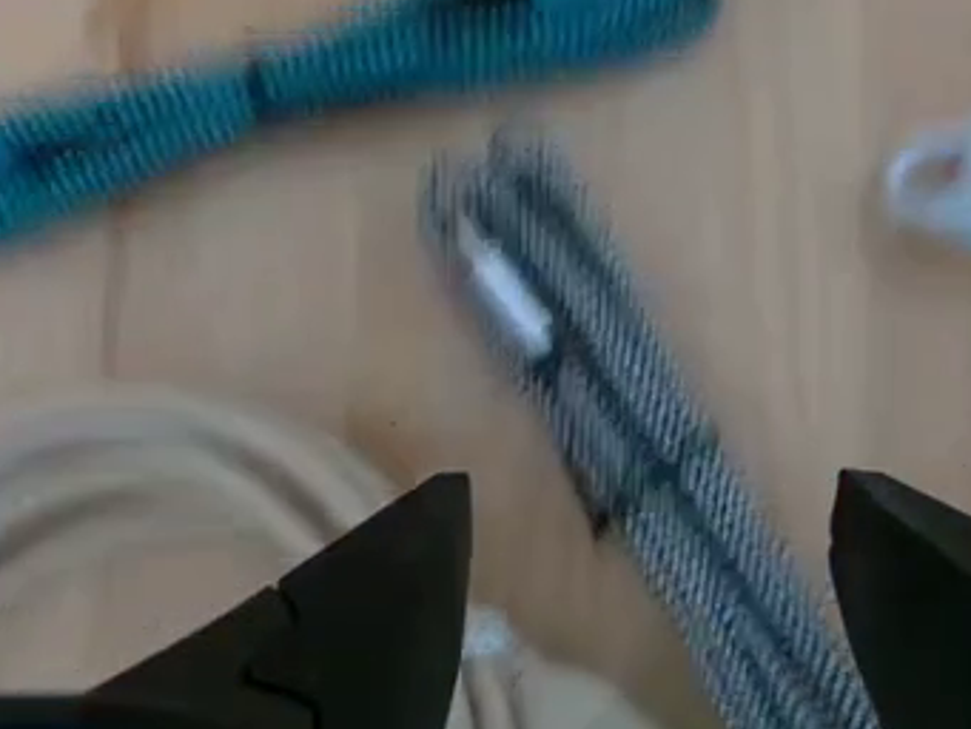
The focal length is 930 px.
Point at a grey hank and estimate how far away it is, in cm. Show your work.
Location: (511, 226)
Endpoints: (599, 529), (722, 456)
Size in the image = sqrt((722 - 599)^2 + (529 - 456)^2) = 143 px
Physical size: about 2.4 cm
Distance from the camera = focal length * physical size / size in the image = 930 * 2.4 / 143 = 15.6 cm
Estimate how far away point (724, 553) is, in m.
0.154
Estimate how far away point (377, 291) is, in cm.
17.4
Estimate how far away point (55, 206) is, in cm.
17.0
